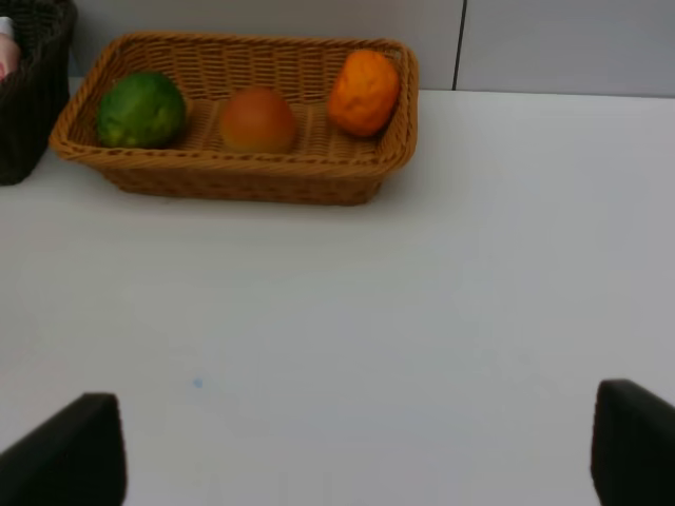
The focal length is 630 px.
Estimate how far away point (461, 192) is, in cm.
57.1
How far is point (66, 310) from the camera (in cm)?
48.4
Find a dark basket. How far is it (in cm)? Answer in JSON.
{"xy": [34, 92], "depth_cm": 56.2}
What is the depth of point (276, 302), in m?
0.486
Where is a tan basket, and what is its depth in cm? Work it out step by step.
Location: (331, 168)
Edges: (63, 111), (415, 123)
Apparent size = √((415 − 63)² + (123 − 111)²) = 352 px
Physical size ≈ 29.9 cm
Distance from the camera = focal length × physical size / apparent size = 630 × 29.9 / 352 = 53.5 cm
